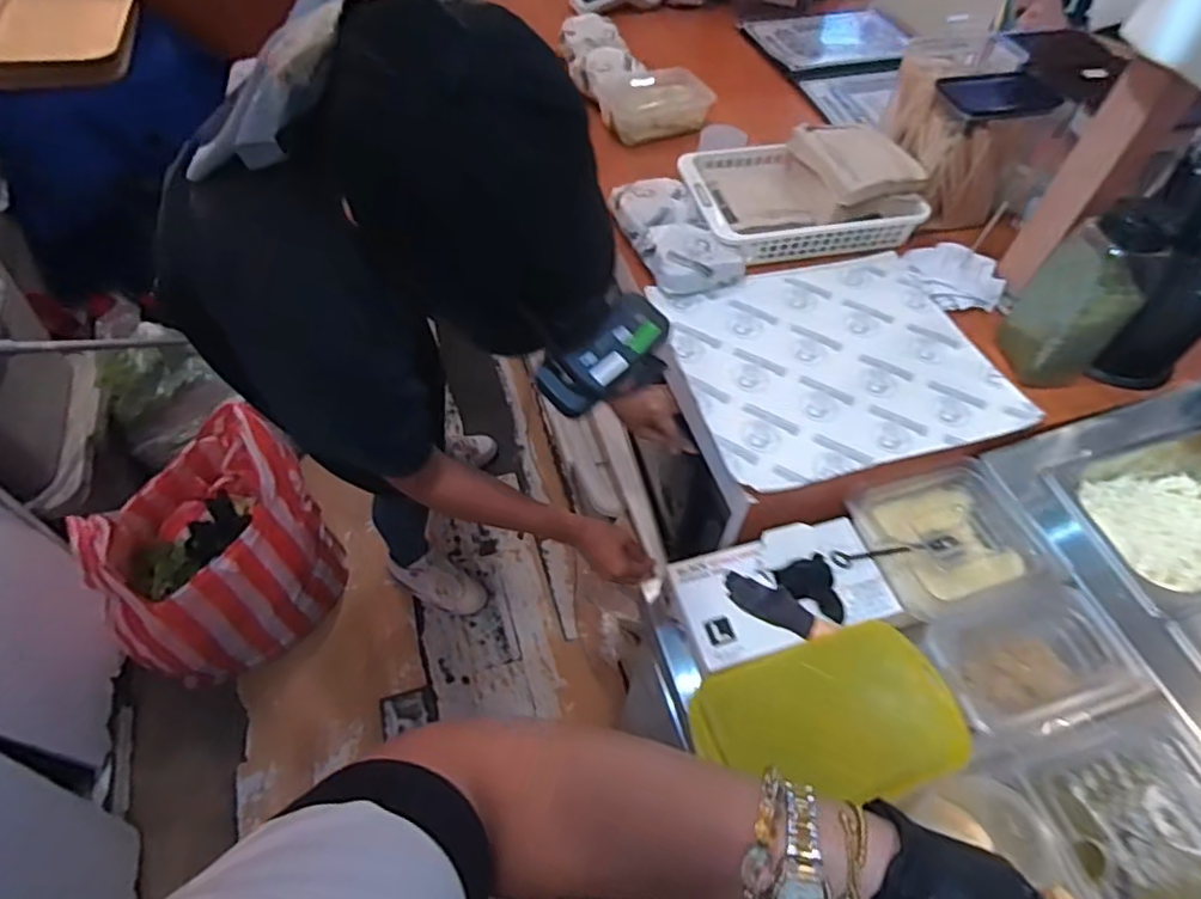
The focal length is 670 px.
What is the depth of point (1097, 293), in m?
0.691
